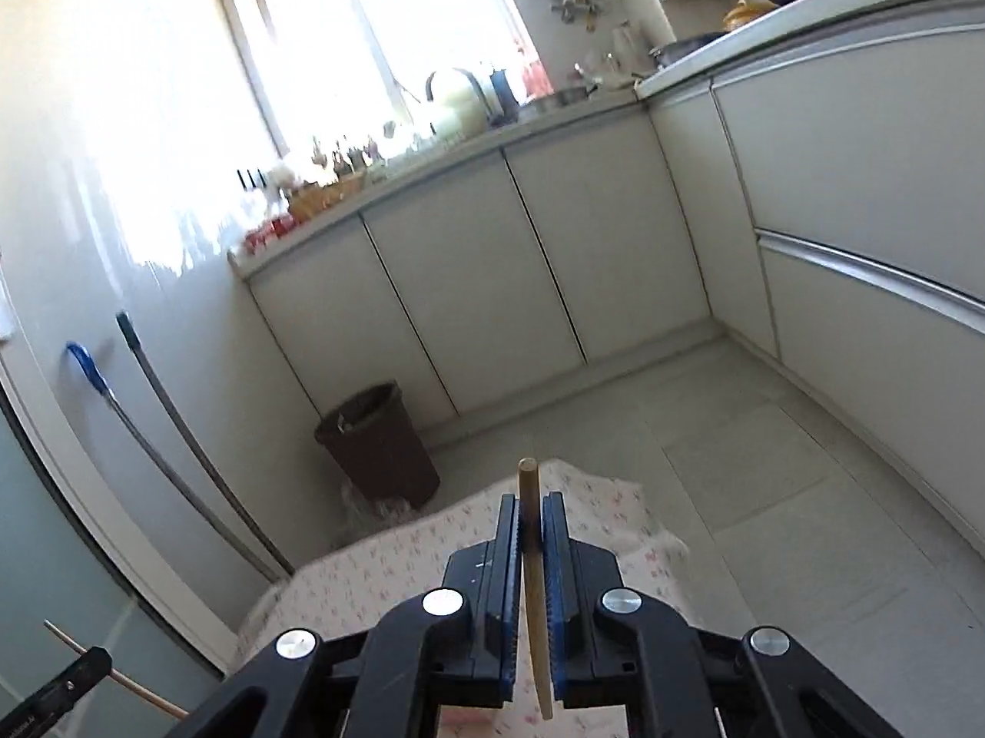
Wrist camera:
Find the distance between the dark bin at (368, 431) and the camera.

approximately 42.3 in

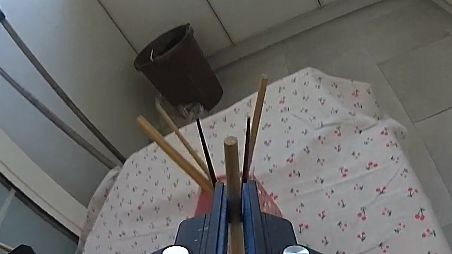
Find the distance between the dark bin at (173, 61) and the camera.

approximately 42.1 in

